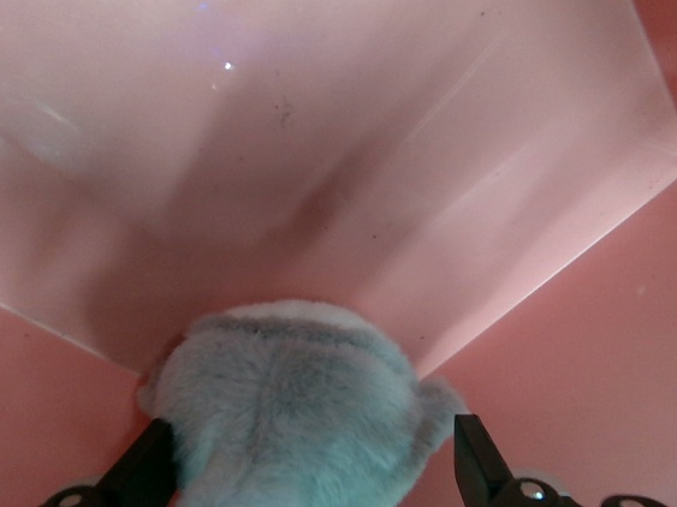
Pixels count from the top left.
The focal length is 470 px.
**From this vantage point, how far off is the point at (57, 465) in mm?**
Approx. 144 millimeters.

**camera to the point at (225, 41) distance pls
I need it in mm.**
Approx. 131 millimeters.

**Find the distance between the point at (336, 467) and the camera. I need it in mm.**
Approx. 131 millimeters.

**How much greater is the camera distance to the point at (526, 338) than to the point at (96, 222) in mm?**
Approx. 45 millimeters.

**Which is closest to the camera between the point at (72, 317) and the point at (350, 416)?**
The point at (350, 416).

